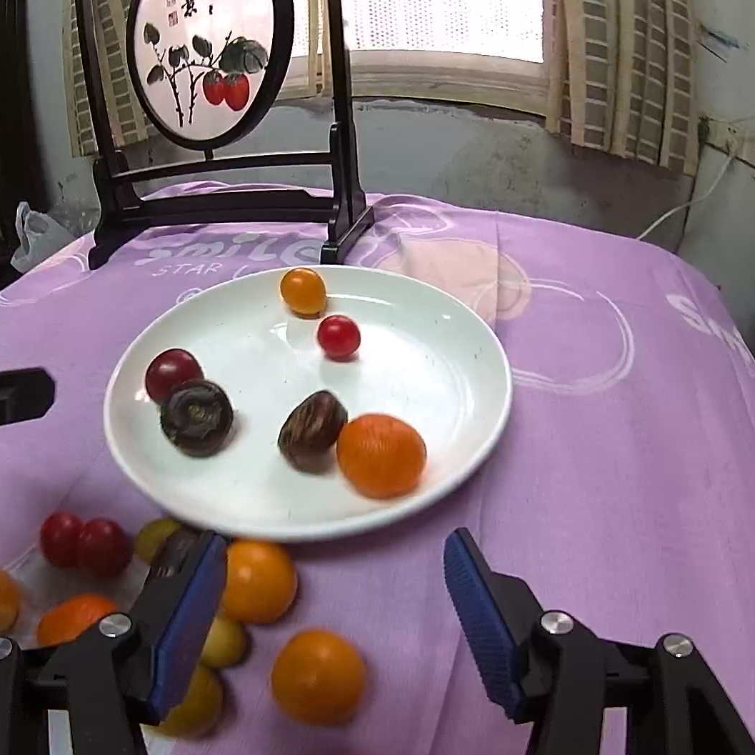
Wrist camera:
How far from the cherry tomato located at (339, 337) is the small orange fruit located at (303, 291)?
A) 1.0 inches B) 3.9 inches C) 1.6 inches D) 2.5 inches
D
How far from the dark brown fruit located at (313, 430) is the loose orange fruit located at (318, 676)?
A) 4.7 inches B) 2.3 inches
A
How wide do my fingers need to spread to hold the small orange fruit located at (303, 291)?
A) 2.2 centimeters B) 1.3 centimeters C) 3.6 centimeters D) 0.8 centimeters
C
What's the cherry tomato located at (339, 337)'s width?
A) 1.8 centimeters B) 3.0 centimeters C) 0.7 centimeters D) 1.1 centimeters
B
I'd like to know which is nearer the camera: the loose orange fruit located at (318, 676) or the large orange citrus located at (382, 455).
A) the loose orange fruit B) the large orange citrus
A
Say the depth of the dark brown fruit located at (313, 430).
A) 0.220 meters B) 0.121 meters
A
